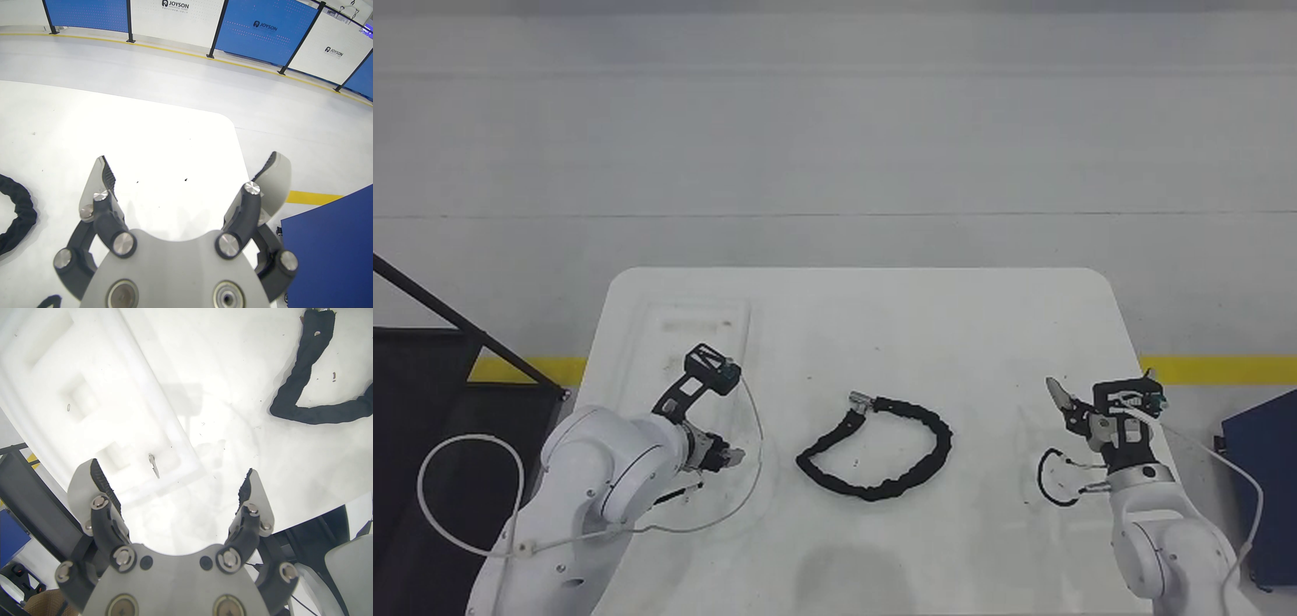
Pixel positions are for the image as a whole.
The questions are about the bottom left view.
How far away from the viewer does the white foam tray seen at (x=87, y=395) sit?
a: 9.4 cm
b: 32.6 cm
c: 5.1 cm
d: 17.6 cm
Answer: d
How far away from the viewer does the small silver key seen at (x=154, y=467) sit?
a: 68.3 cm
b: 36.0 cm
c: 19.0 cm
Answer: c
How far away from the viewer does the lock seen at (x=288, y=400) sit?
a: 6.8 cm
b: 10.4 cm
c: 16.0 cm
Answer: c
